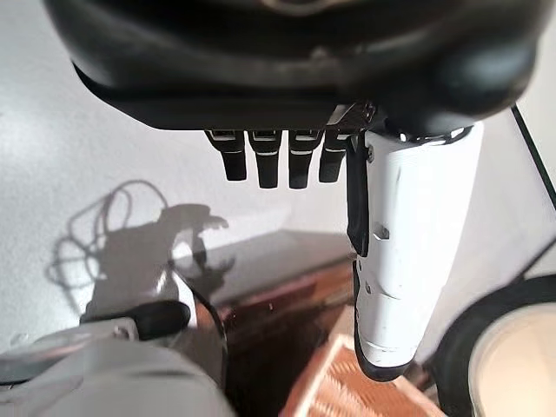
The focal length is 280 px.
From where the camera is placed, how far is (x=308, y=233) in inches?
27.82

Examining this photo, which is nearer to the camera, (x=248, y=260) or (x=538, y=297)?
(x=538, y=297)

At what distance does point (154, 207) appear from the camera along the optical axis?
1.806 ft

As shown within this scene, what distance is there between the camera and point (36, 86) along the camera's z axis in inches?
19.47

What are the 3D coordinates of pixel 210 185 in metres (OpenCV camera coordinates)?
(-0.162, -0.041, 0.610)

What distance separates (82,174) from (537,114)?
1.56 meters

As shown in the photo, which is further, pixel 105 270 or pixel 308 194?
pixel 308 194

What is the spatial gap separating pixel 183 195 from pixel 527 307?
63.1cm

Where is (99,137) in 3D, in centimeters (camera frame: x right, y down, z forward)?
(-34.8, -12.5, 52.9)

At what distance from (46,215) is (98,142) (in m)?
0.15

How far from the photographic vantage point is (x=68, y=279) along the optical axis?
0.47 meters

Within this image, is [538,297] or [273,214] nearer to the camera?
[538,297]

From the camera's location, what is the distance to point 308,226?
27.95 inches

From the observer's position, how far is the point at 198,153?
0.61m

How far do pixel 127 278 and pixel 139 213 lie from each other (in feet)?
0.39

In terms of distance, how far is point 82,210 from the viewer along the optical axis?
0.49m

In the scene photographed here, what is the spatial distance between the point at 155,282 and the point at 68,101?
369mm

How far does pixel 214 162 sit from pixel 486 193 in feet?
3.30

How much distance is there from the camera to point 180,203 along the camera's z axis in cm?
57.4

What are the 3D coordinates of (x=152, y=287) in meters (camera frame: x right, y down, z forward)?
(-0.247, 0.154, 0.525)

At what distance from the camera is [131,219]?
20.79 inches
